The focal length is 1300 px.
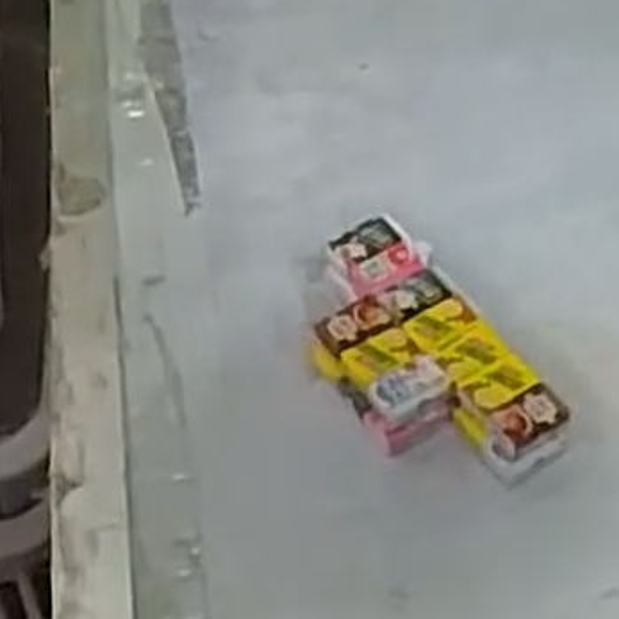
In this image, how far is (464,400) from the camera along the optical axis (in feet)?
1.487

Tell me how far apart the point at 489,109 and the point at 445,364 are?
0.163 metres

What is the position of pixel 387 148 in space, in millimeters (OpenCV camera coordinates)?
(34, -70, 567)

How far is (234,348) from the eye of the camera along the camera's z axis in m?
0.494

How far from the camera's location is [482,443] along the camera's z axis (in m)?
0.447

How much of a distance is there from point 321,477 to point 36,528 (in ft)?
0.893

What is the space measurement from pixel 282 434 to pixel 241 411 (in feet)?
0.062

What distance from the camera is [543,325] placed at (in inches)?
19.61

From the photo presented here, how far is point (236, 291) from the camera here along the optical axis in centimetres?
51.9

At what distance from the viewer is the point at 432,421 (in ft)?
1.497

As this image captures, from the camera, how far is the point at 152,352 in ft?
1.636

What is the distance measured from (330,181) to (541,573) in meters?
0.201

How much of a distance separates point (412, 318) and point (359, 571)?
0.318 feet

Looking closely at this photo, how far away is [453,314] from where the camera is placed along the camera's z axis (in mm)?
473

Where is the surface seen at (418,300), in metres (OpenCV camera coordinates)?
(0.040, -0.003, 0.483)

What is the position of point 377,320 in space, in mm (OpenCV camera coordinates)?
(25, 4, 474)

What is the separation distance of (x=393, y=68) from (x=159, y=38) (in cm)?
12.2

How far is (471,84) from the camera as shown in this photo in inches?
23.35
